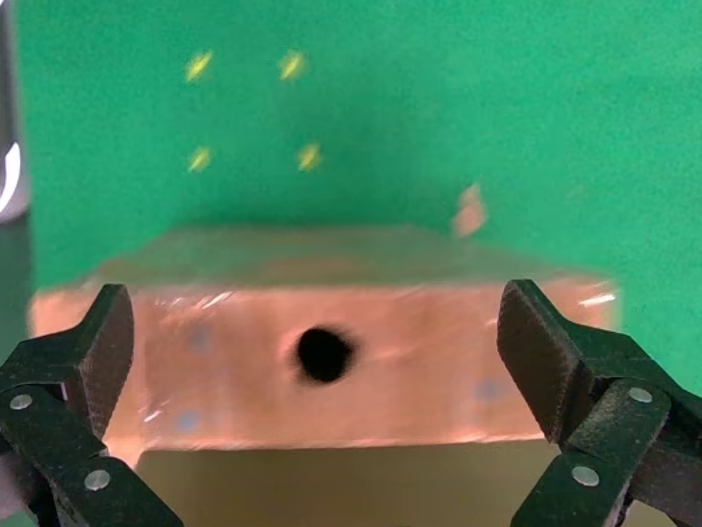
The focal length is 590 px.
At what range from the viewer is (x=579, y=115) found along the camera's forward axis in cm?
41.0

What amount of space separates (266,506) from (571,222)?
0.30 meters

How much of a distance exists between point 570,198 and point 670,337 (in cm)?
12.3

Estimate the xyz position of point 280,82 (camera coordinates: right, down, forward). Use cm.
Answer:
(-4.9, -12.3, 39.2)

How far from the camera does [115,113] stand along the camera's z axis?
386mm

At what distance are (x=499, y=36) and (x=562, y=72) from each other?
48 millimetres

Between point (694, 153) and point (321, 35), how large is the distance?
0.26 metres

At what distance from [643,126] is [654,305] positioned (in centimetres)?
12.3

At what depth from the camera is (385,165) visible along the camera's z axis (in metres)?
0.41

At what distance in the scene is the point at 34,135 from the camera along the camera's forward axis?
38.4 cm

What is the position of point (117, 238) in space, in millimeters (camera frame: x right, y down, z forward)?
(-167, -18, 399)

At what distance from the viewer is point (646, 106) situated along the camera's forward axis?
412mm

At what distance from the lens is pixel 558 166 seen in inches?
16.30

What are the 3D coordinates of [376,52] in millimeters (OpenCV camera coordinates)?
(16, -140, 394)

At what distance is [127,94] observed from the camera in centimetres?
38.5

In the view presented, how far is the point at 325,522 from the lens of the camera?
44.4 centimetres

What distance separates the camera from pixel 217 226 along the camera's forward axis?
0.40 metres

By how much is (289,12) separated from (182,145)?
114mm
